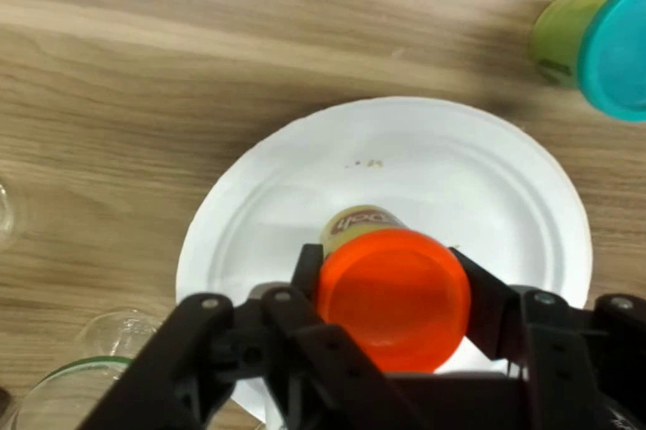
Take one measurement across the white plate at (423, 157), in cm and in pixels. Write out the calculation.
Real size ≈ 18.3 cm
Edges: (204, 200), (581, 202)
Size in the image = √((581 - 204)² + (202 - 200)²) = 377 px
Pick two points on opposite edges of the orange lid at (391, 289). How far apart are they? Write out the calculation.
Real size ≈ 5.0 cm
Edges: (341, 246), (457, 346)
Size in the image = √((457 - 341)² + (346 - 246)²) = 153 px
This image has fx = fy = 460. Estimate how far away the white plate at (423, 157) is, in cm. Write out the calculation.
Distance from the camera = focal length × real size / size in the image = 460 × 18.3 / 377 = 22.3 cm
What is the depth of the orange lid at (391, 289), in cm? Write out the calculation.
Distance from the camera = focal length × real size / size in the image = 460 × 5.0 / 153 = 15.0 cm
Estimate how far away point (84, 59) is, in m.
0.207
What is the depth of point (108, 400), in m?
0.086
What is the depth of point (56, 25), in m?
0.201
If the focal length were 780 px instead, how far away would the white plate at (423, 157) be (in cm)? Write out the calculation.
Distance from the camera = focal length × real size / size in the image = 780 × 18.3 / 377 = 37.9 cm
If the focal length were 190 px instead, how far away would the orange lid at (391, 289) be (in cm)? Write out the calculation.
Distance from the camera = focal length × real size / size in the image = 190 × 5.0 / 153 = 6.2 cm
